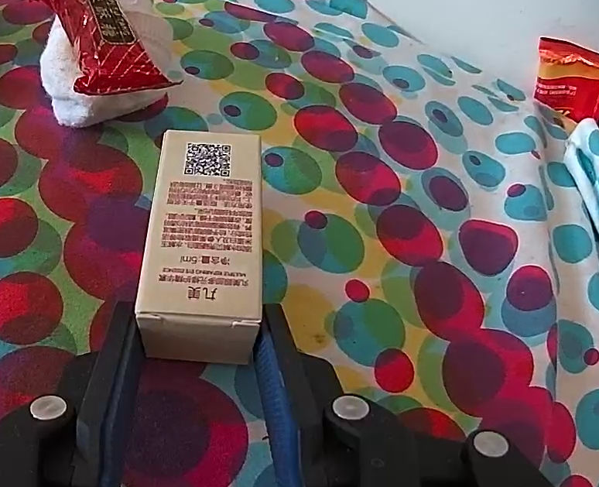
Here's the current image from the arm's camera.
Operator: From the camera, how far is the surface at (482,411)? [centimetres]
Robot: 14 cm
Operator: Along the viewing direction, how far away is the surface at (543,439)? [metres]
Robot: 0.13 m
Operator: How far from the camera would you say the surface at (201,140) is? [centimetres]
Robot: 13 cm
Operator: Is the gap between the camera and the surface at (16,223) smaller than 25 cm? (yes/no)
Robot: yes
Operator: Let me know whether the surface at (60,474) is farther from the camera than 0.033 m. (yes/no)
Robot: yes
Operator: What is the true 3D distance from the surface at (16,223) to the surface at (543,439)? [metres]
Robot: 0.18 m
